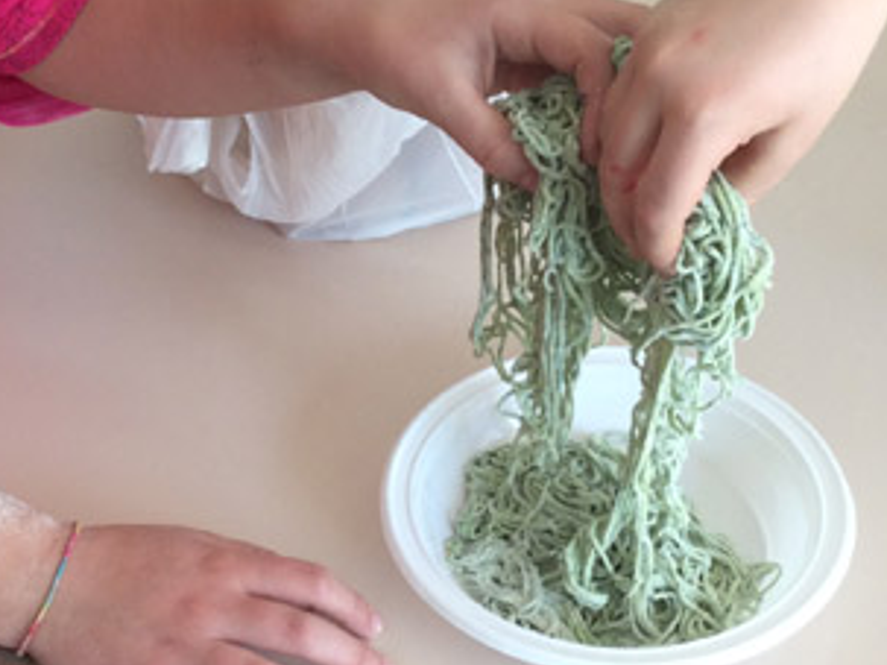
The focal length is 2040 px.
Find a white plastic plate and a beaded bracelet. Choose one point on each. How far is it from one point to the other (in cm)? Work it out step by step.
White plastic plate: at (721, 484), depth ≈ 91.1 cm
Beaded bracelet: at (51, 590), depth ≈ 83.5 cm
Offset in the image plane ≈ 28.9 cm
Depth offset = 91.1 − 83.5 = 7.6 cm
Total distance = √(offset in the image plane² + depth offset²) = √(28.9² + 7.6²) = 29.9 cm
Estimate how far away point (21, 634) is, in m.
0.837
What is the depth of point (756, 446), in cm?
89.4
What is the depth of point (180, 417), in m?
0.929
